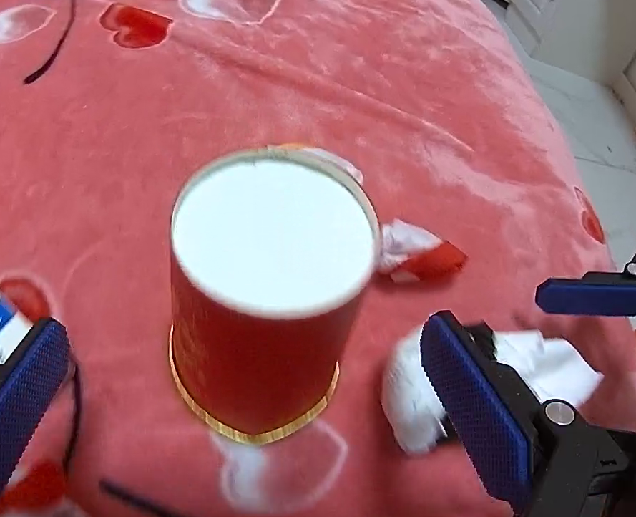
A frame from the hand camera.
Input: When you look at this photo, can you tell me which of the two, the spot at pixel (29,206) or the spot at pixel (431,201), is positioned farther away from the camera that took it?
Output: the spot at pixel (431,201)
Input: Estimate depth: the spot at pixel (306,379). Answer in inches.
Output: about 4.9 inches
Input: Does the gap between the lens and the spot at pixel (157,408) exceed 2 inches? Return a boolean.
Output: true
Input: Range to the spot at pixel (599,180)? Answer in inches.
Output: about 46.4 inches
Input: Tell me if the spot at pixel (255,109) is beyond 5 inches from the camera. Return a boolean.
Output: true
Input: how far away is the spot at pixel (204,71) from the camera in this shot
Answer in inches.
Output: about 9.5 inches
